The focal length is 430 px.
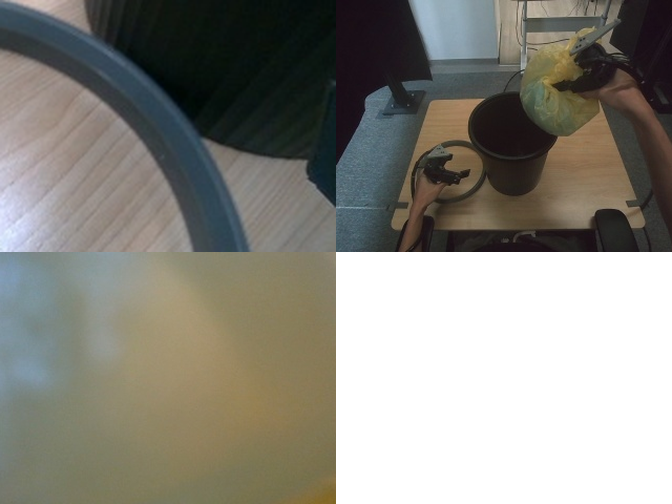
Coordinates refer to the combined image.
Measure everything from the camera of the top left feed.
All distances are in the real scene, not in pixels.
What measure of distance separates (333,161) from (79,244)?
0.361 feet

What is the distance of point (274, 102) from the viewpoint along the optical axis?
7.08 inches

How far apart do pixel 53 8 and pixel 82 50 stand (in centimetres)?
4.9

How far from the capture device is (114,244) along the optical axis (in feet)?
0.575

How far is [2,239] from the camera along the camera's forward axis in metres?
0.162

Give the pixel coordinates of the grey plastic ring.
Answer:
[75,51]

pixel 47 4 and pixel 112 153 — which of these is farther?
pixel 47 4

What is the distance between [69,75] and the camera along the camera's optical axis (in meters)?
0.208

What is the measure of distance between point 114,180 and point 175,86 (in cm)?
5.0

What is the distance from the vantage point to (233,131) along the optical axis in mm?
204

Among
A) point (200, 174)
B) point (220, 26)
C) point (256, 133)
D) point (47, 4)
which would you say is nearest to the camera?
point (220, 26)

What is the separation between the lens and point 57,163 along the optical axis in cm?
18.5

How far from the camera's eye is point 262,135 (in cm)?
20.2

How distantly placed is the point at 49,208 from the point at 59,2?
0.121 m

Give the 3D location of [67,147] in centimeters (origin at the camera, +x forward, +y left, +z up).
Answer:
(19.0, 4.6, -1.0)

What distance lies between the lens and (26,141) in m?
0.185

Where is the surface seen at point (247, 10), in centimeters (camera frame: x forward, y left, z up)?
(15.0, -2.6, 3.9)

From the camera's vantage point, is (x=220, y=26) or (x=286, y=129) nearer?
(x=220, y=26)
